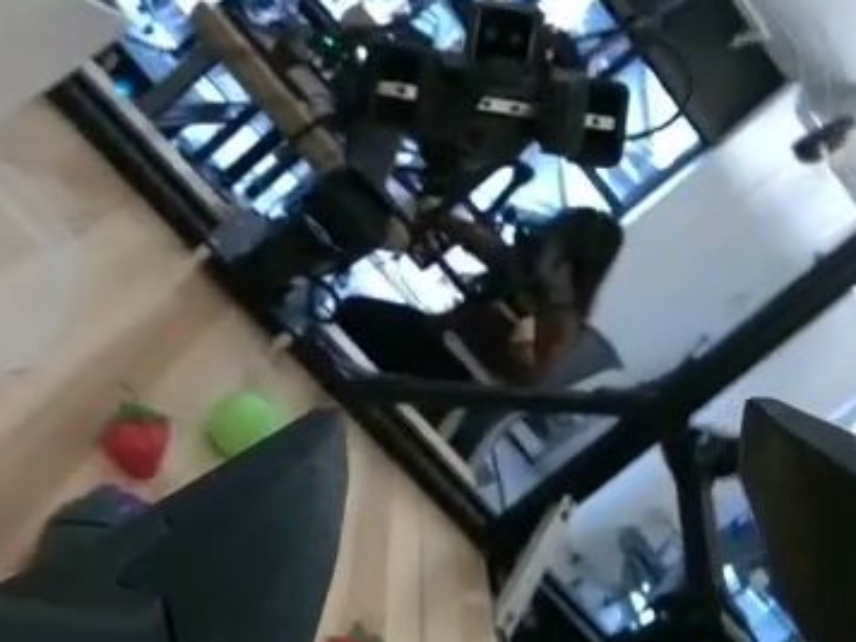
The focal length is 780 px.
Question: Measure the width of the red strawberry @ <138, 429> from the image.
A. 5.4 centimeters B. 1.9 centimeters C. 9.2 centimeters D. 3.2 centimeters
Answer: D.

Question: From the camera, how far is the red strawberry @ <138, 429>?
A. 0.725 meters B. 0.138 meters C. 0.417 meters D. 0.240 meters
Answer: C.

